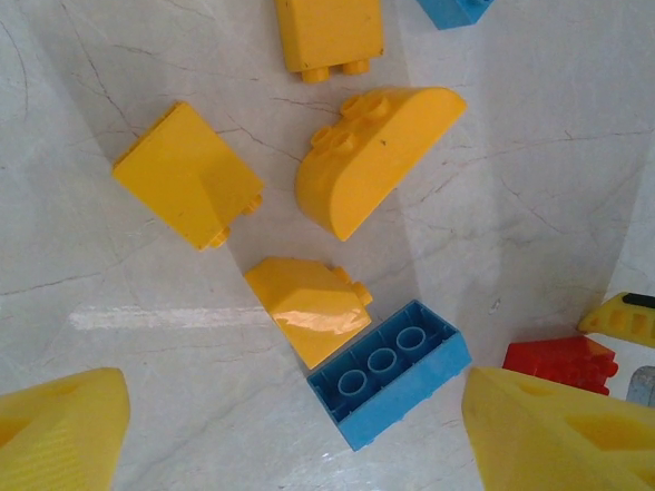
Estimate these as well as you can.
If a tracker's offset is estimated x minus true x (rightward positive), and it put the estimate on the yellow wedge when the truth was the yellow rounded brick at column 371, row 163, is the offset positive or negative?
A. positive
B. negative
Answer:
B. negative
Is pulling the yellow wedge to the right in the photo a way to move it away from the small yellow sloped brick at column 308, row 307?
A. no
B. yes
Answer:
A. no
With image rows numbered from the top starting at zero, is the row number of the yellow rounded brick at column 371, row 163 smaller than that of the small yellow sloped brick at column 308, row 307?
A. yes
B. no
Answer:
A. yes
